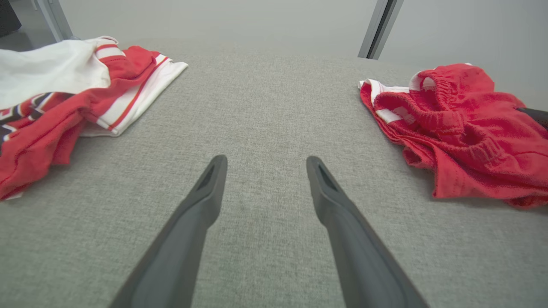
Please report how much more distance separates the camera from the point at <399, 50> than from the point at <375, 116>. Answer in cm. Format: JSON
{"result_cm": 45.4}

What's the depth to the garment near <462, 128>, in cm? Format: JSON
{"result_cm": 15.6}

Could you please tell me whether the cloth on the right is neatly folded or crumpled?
Crumpled

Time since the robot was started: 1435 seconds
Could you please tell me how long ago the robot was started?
1435 seconds

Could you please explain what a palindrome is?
A palindrome is a word or phrase that reads the same forwards and backwards.

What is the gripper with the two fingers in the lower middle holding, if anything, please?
Nothing

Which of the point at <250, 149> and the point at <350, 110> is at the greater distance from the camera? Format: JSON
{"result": "point at <350, 110>"}

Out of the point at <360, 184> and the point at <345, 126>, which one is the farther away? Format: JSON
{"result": "point at <345, 126>"}

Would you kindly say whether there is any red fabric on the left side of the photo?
Yes, there is red fabric on the left side.

